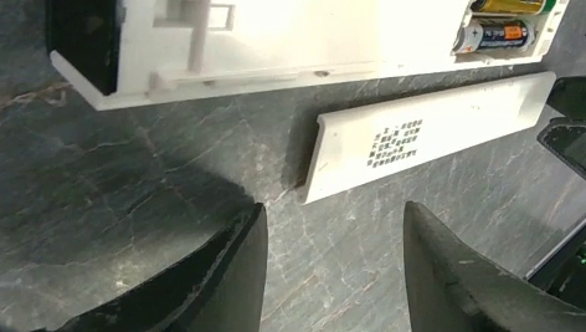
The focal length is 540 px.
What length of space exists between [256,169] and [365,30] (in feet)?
0.173

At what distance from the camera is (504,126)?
22.4 cm

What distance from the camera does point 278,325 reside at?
195 millimetres

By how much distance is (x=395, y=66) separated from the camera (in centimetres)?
11.9

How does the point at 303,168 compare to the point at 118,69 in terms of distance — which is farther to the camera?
the point at 303,168

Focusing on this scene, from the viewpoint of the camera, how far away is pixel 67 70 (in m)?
0.087

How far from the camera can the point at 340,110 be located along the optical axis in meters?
0.154

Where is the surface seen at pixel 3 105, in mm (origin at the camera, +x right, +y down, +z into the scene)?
(-49, -10, 94)

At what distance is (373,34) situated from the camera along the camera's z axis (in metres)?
0.109

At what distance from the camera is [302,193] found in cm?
16.2

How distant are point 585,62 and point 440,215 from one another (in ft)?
0.385

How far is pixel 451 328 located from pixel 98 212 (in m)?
0.077

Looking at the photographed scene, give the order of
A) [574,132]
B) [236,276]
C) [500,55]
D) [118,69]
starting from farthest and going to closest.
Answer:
1. [574,132]
2. [500,55]
3. [236,276]
4. [118,69]

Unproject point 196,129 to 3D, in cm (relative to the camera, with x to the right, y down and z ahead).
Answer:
(-2.1, -0.8, 12.4)

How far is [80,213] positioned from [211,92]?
0.045 m

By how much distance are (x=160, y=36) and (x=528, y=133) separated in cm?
22.8

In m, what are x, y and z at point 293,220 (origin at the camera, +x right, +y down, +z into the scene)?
(0.001, 0.017, 0.167)

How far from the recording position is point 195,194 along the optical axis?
0.134m

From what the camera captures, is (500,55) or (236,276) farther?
(500,55)

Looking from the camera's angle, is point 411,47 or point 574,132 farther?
point 574,132

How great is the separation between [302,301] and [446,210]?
86 millimetres

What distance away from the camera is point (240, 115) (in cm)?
13.0

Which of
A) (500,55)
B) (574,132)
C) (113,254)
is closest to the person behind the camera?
(113,254)
